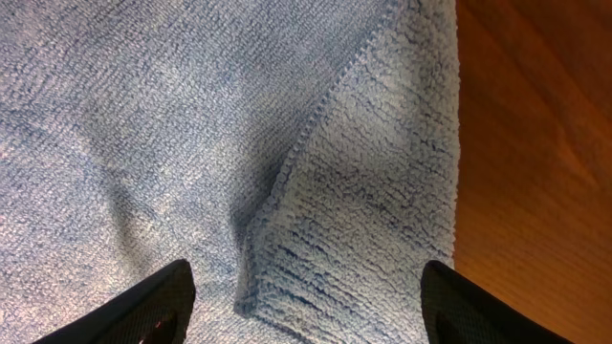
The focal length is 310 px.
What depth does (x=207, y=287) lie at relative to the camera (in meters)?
0.131

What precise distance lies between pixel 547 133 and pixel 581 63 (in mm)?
31

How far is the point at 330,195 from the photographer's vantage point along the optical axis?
0.418ft

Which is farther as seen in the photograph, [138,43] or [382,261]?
[382,261]

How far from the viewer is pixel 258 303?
132 mm

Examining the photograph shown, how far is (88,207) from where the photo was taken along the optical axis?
0.390ft

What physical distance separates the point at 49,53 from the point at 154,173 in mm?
54

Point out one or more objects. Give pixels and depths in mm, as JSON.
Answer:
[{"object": "cloth", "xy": [191, 114], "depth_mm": 117}]

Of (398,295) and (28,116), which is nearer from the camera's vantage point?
(28,116)

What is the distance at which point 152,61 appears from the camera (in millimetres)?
111

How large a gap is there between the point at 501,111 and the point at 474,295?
0.092 m

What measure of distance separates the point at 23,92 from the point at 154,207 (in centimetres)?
6.0

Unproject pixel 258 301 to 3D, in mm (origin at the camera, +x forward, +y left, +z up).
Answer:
(132, 19, -56)

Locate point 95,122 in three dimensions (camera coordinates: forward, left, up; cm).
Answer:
(11.3, 7.7, 1.8)

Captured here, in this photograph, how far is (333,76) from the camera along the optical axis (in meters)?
0.120

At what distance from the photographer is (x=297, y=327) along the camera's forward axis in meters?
0.139

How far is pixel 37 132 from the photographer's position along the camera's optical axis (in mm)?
112
